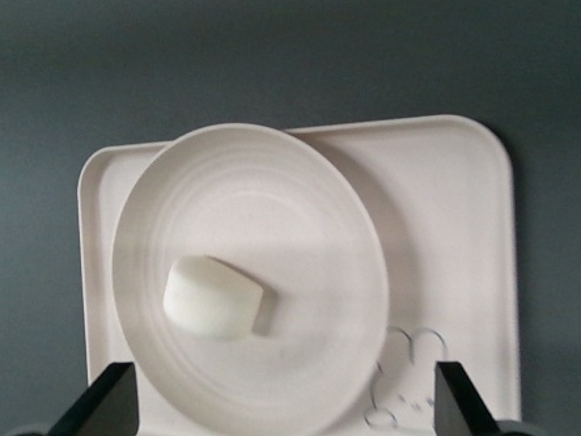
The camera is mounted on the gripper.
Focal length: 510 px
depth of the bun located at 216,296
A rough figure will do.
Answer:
33 cm
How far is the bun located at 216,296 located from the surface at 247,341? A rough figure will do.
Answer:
4 cm
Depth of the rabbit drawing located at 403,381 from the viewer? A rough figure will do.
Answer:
29 cm
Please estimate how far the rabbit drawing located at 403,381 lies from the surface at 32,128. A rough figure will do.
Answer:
35 cm
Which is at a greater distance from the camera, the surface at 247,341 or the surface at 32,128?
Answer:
the surface at 32,128
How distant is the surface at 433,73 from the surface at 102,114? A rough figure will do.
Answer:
25 cm
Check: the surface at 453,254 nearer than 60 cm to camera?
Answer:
yes
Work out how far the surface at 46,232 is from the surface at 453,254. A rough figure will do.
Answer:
32 cm
